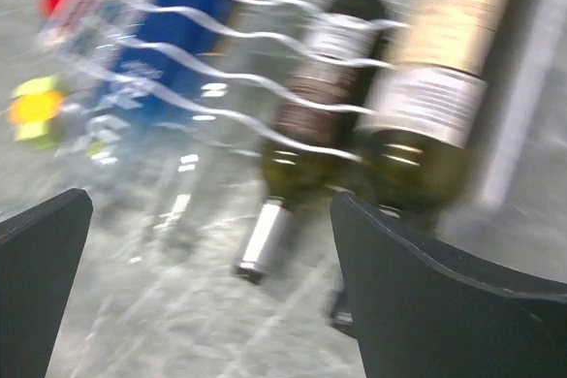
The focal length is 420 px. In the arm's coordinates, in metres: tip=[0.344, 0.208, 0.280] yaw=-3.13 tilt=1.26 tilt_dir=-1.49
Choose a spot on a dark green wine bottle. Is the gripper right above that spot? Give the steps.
Dark green wine bottle: at (437, 98)
Where the gripper would land: (281, 272)
Gap right in the picture ≈ 0.113 m
Gap up in the picture ≈ 0.080 m
Picture right, in the arm's axes = (cos(yaw), sin(yaw)) = (cos(-3.13), sin(-3.13)) = (-1.000, -0.012)
Picture up, in the arm's axes = (-sin(yaw), cos(yaw)) = (0.012, -1.000)
Move = gap right × picture right + gap up × picture up = 0.113 × (-1.000, -0.012) + 0.080 × (0.012, -1.000) = (-0.112, -0.081) m
Goal = tip + move = (0.344, 0.208) + (-0.112, -0.081) = (0.232, 0.127) m
Distance to move = √((-0.112)² + (-0.081)²) = 0.138 m
Lined up (within 0.02 m)? 0.138 ≥ 0.02, so no
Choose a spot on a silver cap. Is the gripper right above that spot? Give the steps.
Silver cap: at (260, 245)
Where the gripper would land: (281, 272)
Gap right in the picture ≈ -0.013 m
Gap up in the picture ≈ 0.018 m
Picture right, in the arm's axes = (cos(yaw), sin(yaw)) = (cos(-3.13), sin(-3.13)) = (-1.000, -0.012)
Picture up, in the arm's axes = (-sin(yaw), cos(yaw)) = (0.012, -1.000)
Move = gap right × picture right + gap up × picture up = -0.013 × (-1.000, -0.012) + 0.018 × (0.012, -1.000) = (0.013, -0.018) m
Goal = tip + move = (0.344, 0.208) + (0.013, -0.018) = (0.357, 0.190) m
Distance to move = √(0.013² + (-0.018)²) = 0.022 m
Lined up (within 0.02 m)? 0.022 ≥ 0.02, so no
